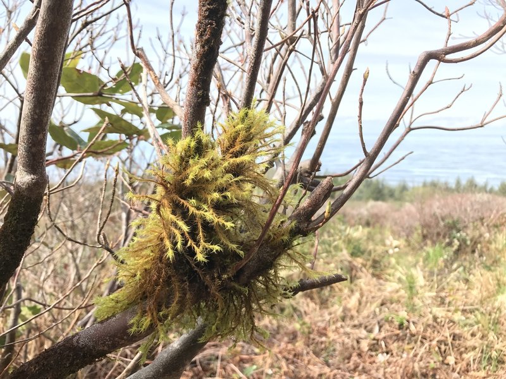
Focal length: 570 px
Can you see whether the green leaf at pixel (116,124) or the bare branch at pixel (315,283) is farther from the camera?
The green leaf sits farther back.

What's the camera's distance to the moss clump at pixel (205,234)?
42.1 centimeters or so.

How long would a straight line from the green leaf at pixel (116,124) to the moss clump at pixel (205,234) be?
About 24.8 centimeters, straight-line.

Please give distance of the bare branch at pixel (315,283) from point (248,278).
Looks like 7.9 centimeters.

